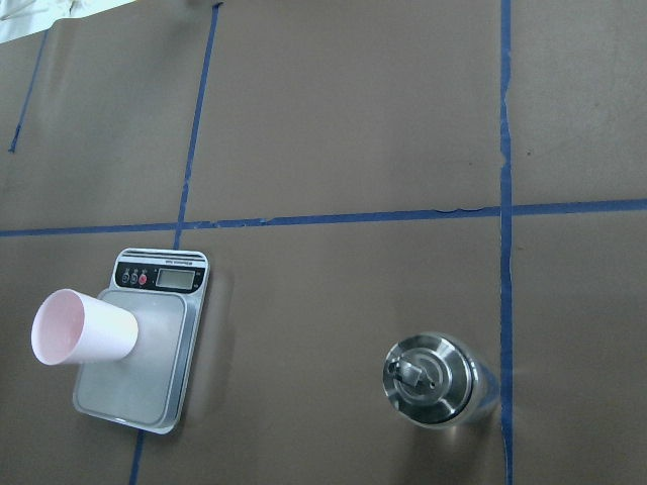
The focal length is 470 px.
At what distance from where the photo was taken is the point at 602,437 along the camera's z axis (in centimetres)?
36.7

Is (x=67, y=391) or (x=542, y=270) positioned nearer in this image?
(x=542, y=270)

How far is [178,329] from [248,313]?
0.256 ft

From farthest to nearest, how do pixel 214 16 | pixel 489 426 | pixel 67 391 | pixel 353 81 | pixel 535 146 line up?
1. pixel 214 16
2. pixel 67 391
3. pixel 353 81
4. pixel 535 146
5. pixel 489 426

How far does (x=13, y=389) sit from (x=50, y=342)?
0.737ft

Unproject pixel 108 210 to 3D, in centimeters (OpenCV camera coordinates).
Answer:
(-30.5, -4.3, 66.0)

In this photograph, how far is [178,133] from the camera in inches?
25.50

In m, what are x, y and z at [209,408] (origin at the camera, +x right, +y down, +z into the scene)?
(-0.125, 0.183, 0.509)

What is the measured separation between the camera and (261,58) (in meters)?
0.63

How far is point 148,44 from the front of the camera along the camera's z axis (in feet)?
2.40

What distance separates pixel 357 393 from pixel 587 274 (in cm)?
23.4

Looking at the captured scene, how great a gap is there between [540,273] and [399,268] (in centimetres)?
12.8

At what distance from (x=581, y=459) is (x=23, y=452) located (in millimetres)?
639

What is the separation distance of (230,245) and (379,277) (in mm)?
190

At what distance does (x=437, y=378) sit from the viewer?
0.870ft

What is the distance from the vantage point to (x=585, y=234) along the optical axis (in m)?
0.41

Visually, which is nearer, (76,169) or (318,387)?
(318,387)

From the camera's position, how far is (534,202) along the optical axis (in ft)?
1.43

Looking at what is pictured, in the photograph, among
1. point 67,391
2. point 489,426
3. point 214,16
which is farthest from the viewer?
point 214,16

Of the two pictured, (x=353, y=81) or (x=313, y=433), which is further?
(x=353, y=81)

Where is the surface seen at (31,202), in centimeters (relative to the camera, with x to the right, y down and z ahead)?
(-46.1, -6.0, 73.4)

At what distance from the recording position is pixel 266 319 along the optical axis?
1.684 feet

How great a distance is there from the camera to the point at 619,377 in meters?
0.37
